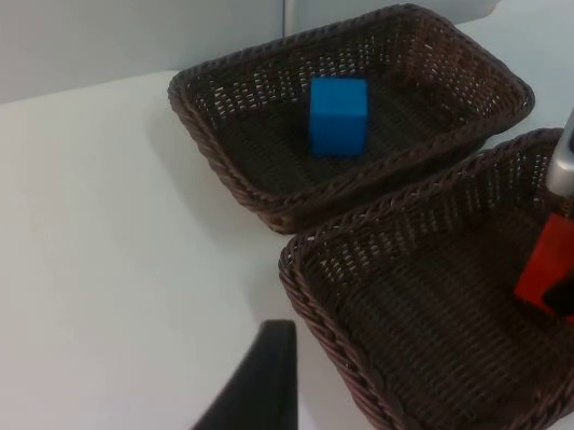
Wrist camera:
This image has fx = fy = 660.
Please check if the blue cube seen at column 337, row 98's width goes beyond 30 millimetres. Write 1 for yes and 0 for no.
1

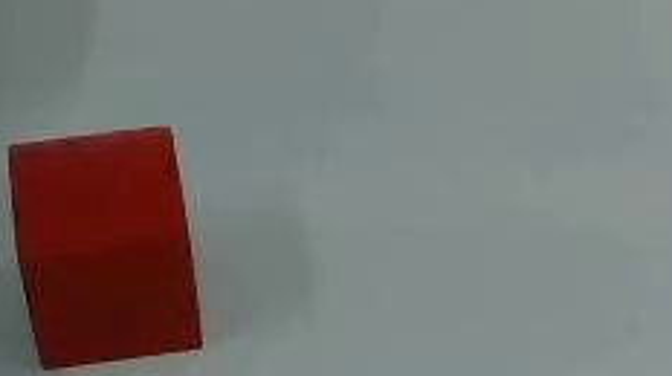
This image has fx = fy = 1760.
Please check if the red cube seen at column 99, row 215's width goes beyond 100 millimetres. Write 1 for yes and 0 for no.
0

